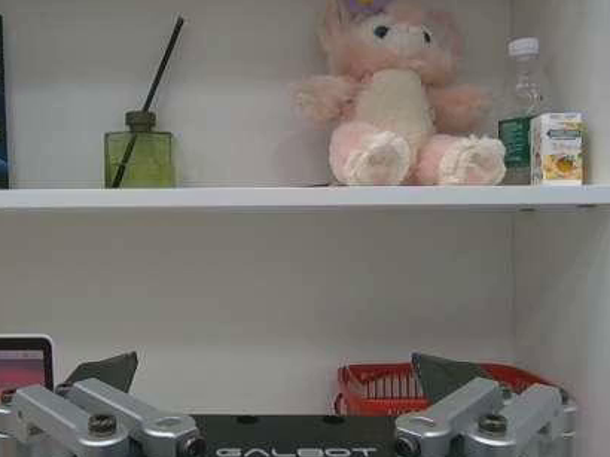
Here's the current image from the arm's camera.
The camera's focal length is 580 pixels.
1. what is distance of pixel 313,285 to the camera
About 32.1 inches
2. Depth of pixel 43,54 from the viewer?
About 30.7 inches
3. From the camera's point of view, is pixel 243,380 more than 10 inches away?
Yes
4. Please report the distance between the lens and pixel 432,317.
About 32.8 inches
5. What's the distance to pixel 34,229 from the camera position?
About 30.8 inches
